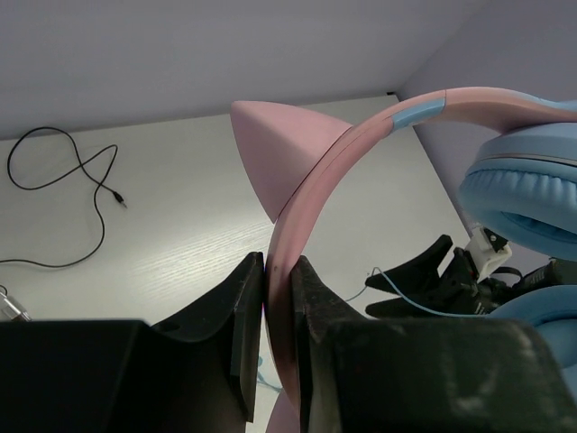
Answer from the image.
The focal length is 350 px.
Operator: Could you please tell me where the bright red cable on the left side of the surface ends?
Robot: The cable on the left is actually black, and its plug end rests on the pale surface.
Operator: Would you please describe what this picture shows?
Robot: A dark gripper is holding a pair of pink and blue headphones with a pointed ear shape above a pale surface, with a black cable lying to the left.
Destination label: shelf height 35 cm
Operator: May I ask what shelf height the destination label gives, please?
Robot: 35 cm
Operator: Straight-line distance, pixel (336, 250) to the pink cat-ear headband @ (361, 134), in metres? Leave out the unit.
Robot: 0.557
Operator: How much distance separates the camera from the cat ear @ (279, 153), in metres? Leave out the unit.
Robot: 0.142
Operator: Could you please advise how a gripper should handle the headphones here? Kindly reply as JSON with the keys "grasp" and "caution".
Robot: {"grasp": "Hold the curved headband between the fingers with a gentle, steady grip.", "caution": "Avoid squeezing the ear cups or letting the cable snag."}
